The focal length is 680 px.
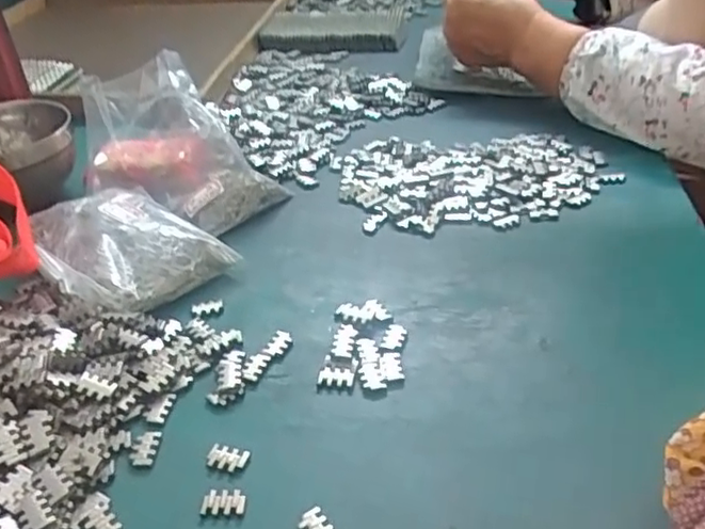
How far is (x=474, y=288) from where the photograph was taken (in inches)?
16.85

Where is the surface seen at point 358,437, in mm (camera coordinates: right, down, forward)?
(3, 86, 339)

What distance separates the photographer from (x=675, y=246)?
1.495 ft

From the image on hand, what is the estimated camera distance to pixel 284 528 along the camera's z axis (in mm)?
299

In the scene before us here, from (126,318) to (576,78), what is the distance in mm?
407

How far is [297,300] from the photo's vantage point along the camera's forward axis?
430 mm

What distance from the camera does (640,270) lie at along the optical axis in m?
0.440

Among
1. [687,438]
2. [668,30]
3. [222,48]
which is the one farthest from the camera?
[222,48]

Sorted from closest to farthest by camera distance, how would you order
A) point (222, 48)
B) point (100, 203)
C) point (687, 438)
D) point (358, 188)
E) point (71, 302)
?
point (687, 438)
point (71, 302)
point (100, 203)
point (358, 188)
point (222, 48)

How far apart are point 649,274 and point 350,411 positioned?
0.219 meters

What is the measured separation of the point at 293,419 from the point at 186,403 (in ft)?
0.195

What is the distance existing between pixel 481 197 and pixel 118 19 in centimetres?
67.0

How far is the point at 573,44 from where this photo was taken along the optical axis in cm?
59.1

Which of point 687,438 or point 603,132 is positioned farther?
point 603,132

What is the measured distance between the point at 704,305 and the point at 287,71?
0.476m

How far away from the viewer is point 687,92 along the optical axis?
0.509 m

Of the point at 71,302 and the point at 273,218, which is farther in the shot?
the point at 273,218

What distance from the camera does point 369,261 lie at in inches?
17.96

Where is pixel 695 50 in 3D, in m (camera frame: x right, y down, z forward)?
(0.266, -0.165, 0.526)

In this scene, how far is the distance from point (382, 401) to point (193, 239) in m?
0.174

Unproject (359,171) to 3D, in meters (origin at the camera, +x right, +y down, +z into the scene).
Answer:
(0.006, -0.076, 0.554)

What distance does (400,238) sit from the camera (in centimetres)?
48.1
